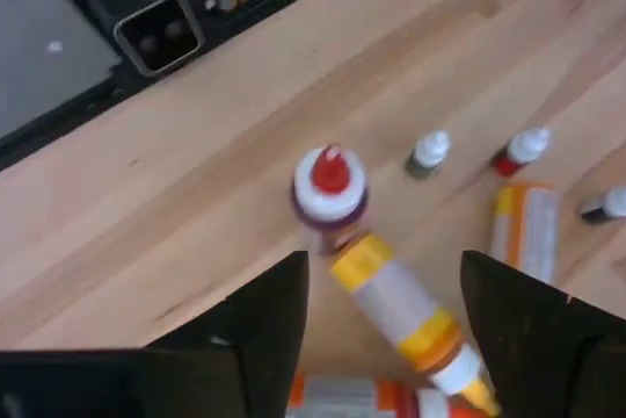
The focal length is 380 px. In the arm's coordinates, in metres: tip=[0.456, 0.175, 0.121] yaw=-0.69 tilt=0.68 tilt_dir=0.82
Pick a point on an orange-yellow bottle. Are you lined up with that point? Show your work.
Orange-yellow bottle: at (397, 300)
Going straight down, the gripper lands at: (370, 300)
Offset right in the picture ≈ 0.014 m
Offset up in the picture ≈ 0.000 m
Picture right, in the arm's axes = (cos(yaw), sin(yaw)) = (cos(-0.69), sin(-0.69)) = (0.771, -0.637)
Picture up, in the arm's axes = (-sin(yaw), cos(yaw)) = (0.637, 0.771)
Move = offset right · picture right + offset up · picture up = 0.014 · (0.771, -0.637) + 0.000 · (0.637, 0.771) = (0.011, -0.009) m
Goal = tip + move = (0.456, 0.175) + (0.011, -0.009) = (0.467, 0.166) m
Length of the move = √(0.011² + (-0.009)²) = 0.014 m
Lined up (within 0.02 m)? 0.014 < 0.02, so yes
